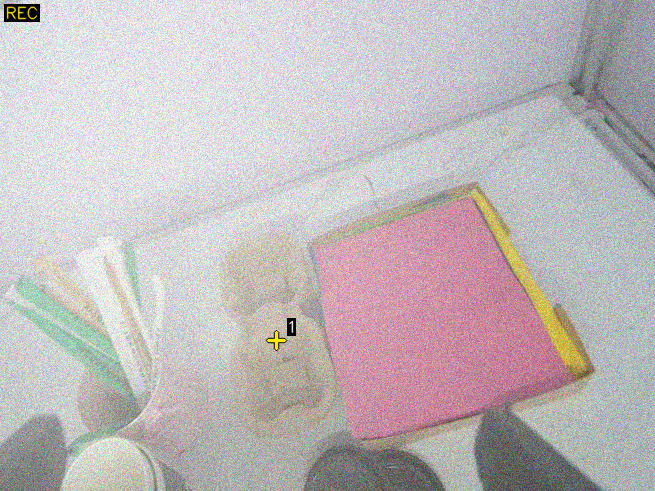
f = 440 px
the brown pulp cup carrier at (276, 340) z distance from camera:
48.0 centimeters
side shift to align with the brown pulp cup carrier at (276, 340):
Right 1.0 centimeters
